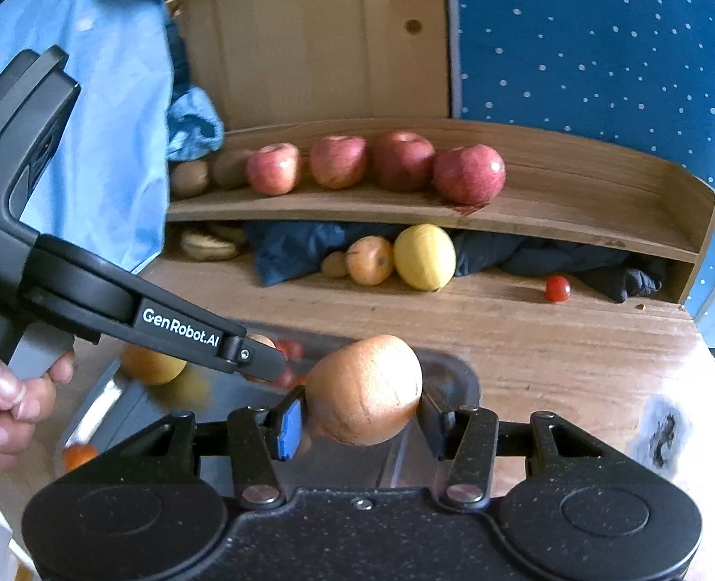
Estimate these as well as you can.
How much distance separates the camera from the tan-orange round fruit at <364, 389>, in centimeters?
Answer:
11.6 cm
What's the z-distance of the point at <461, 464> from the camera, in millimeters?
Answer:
65 mm
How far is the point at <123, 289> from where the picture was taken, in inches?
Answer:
3.2 in
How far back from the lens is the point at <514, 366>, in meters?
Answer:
0.244 m
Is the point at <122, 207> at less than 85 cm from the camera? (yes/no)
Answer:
yes
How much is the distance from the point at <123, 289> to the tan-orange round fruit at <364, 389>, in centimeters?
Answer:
8.4 cm
